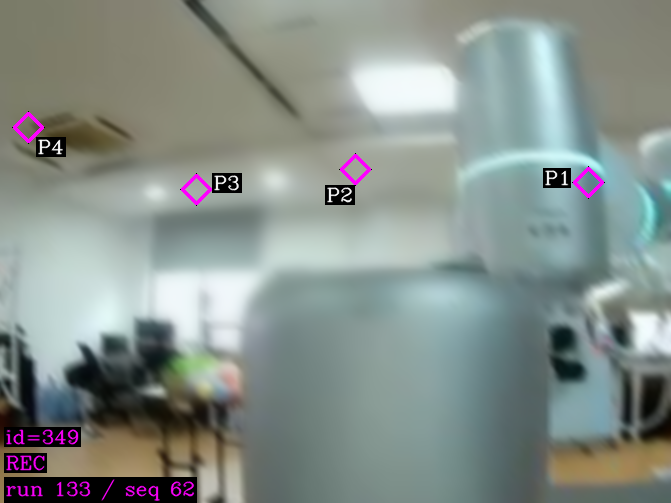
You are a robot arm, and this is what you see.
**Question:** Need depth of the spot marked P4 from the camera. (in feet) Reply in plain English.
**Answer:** Somewhere near 12.1 feet.

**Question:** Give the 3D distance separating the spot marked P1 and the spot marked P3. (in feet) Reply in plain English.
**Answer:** I get 17.0 feet.

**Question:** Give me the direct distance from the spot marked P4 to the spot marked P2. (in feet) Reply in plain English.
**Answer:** Roughly 9.5 feet in a straight line.

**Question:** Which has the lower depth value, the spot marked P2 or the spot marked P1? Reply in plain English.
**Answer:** Closer: the spot marked P1

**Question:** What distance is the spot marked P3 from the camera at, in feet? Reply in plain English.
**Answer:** It's roughly 17.0 feet from the lens.

